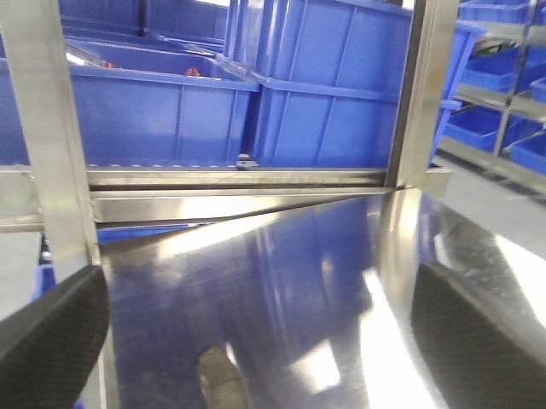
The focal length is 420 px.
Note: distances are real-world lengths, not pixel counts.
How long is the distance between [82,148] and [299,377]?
1.300 ft

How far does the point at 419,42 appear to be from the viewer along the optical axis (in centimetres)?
73.1

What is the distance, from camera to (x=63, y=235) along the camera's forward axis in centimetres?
59.9

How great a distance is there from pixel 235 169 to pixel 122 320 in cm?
33.2

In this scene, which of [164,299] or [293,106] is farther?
[293,106]

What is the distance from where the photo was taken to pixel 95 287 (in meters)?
0.11

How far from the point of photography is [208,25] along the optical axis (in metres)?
1.41

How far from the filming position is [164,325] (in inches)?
18.83

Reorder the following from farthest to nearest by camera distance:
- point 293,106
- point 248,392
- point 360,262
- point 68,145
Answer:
point 293,106 → point 360,262 → point 68,145 → point 248,392

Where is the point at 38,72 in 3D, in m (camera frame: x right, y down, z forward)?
(-0.268, -0.137, 0.511)

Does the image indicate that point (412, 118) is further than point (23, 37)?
Yes

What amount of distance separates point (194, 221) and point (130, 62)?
46.7 centimetres

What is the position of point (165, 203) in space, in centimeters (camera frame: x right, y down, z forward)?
(-15.3, 2.8, 66.4)

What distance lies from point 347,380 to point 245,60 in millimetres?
660

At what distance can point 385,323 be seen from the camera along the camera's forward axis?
19.29 inches

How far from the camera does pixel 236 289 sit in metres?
0.54

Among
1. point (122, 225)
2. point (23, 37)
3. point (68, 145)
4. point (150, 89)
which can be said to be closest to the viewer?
point (23, 37)

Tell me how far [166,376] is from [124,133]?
1.443ft

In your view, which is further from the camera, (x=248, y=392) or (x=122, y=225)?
(x=122, y=225)

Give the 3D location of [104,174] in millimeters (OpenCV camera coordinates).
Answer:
(-244, -18, 655)

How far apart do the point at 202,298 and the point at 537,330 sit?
0.47m

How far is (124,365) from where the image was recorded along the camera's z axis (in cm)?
42.5

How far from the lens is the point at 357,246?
0.64 metres
